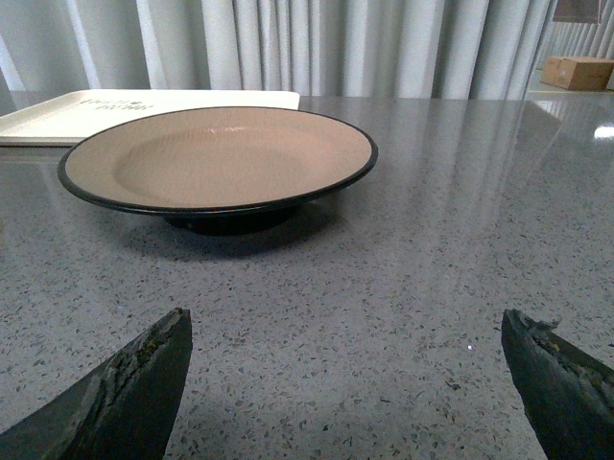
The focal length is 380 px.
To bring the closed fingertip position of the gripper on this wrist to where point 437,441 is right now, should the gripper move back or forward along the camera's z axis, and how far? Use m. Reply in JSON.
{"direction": "forward", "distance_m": 0.038}

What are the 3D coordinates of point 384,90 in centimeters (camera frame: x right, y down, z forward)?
(14.3, -26.8, 70.7)

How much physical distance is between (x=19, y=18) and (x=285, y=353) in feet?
2.704

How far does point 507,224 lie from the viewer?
0.281m

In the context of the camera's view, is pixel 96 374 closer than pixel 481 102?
Yes

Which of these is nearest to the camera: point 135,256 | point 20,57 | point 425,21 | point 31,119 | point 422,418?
point 422,418

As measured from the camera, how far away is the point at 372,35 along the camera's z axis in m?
0.647

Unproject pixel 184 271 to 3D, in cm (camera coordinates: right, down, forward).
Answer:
(-7.3, 2.2, 22.8)

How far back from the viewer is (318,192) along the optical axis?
219 millimetres

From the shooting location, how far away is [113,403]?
6.7cm

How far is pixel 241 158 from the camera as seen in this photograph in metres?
0.336

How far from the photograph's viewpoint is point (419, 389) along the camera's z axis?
0.516 ft

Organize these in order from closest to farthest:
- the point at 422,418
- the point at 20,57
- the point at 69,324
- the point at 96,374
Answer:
the point at 96,374 → the point at 422,418 → the point at 69,324 → the point at 20,57

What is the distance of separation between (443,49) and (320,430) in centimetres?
70.5

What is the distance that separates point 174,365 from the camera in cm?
8.9

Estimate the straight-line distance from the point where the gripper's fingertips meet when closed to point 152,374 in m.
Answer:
0.046

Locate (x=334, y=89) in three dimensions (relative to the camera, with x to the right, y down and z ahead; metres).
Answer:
(0.050, -0.267, 0.701)

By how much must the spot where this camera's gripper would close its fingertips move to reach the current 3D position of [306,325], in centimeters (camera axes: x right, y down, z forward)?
(-0.8, 2.2, 8.9)

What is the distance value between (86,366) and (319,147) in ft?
0.767

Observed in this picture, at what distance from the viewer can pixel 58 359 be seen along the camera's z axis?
170mm

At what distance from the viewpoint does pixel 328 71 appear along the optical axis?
68.0 cm

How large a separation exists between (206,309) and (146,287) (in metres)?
0.043

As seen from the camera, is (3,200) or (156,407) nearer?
(156,407)

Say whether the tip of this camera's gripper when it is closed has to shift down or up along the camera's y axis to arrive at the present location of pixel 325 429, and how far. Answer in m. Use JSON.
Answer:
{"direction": "down", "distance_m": 0.051}

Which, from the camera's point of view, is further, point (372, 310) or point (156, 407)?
point (372, 310)

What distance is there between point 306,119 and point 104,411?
1.061 feet

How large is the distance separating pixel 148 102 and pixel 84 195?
469 mm
